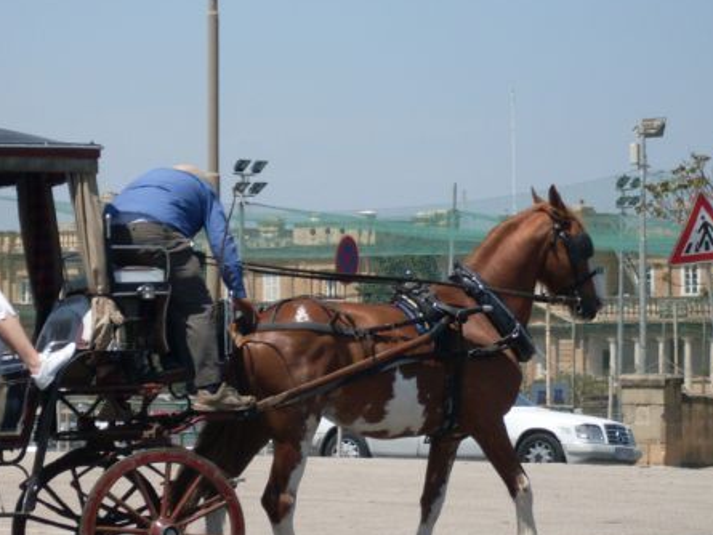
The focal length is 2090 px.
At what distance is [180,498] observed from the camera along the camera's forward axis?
11.7 m

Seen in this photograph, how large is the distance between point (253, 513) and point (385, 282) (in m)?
5.17

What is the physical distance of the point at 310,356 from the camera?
497 inches

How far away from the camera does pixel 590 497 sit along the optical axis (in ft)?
71.1

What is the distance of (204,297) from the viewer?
11.9 meters

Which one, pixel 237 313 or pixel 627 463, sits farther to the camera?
pixel 627 463

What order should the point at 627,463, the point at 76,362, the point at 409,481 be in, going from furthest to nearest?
the point at 627,463 > the point at 409,481 > the point at 76,362

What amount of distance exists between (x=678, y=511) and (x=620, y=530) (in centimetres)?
205

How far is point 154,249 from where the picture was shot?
38.5ft

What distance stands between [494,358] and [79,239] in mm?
3092

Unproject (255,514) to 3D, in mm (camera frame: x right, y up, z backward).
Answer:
(-885, -2172, -18304)

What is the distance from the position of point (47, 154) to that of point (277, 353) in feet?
6.79

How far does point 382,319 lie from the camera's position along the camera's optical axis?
13.1m

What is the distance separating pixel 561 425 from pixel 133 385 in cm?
2053

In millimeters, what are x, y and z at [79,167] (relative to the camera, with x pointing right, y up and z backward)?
(-1509, 546, -11383)

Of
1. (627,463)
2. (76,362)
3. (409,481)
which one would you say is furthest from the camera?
(627,463)

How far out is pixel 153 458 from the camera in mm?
11381

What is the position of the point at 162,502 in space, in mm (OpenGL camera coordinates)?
(-1081, -1309, -11623)

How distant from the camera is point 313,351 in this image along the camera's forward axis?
12638mm

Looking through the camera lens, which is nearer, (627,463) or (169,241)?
(169,241)

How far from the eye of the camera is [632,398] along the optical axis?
31319mm

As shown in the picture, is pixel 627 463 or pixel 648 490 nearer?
pixel 648 490

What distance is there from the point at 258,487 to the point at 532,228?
293 inches
